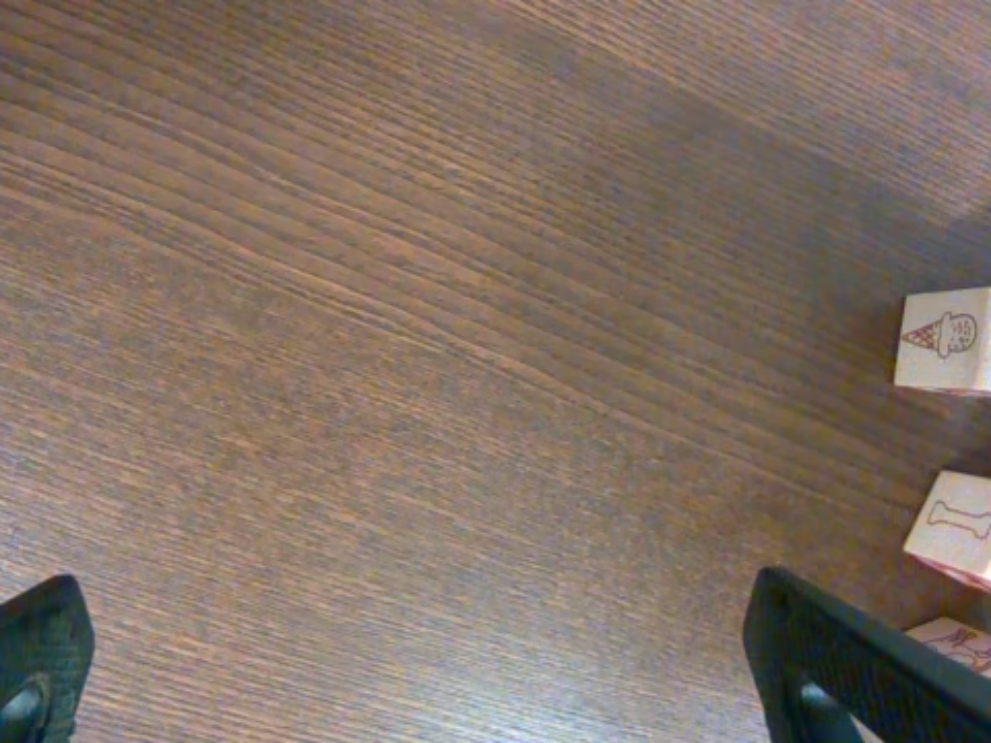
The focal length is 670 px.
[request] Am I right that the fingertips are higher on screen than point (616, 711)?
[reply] yes
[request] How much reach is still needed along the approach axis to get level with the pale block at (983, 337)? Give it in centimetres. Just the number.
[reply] 10.7
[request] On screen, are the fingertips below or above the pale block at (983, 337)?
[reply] below
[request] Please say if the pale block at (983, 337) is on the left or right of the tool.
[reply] right
